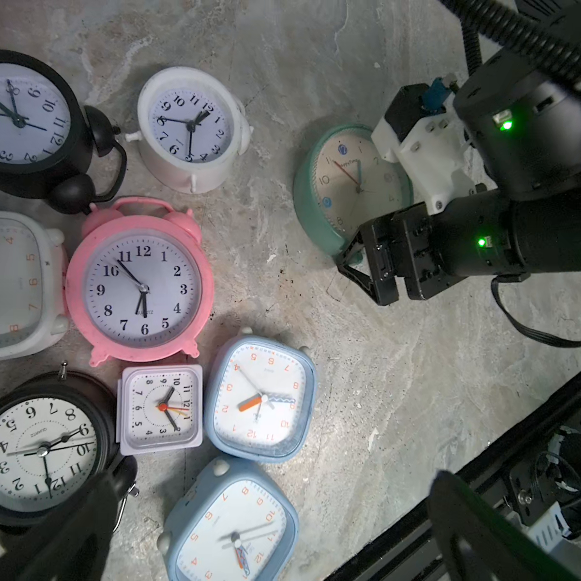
For the green clock at pixel <337, 187>, give the up-or-down offset from the gripper's boresight in the wrist image. [cm] up: 3.3
If the hand keeps moving straight where it points, how far until the fingertips are level with the green clock at pixel <337, 187> (cm)? 26.9
Relative to the gripper, how far over to the left or right is the green clock at pixel <337, 187> (cm)? right: 6.4
